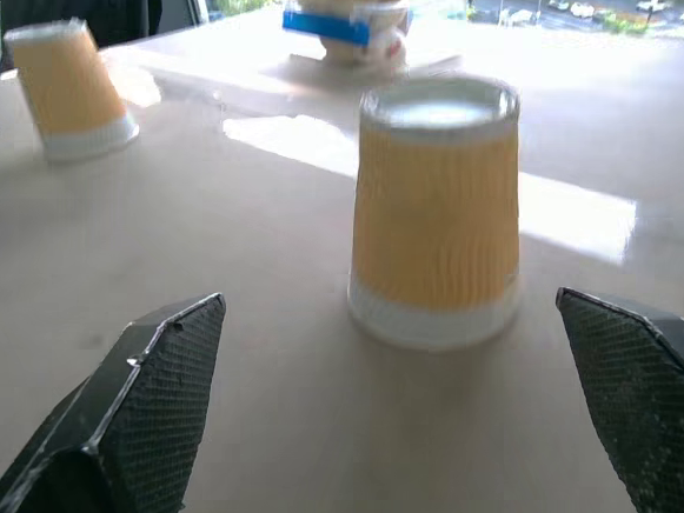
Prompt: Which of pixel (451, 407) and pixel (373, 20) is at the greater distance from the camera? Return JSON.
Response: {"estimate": "pixel (373, 20)"}

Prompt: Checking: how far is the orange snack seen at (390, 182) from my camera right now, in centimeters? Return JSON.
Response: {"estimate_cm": null}

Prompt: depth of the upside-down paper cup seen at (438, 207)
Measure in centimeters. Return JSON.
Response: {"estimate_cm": 15.7}

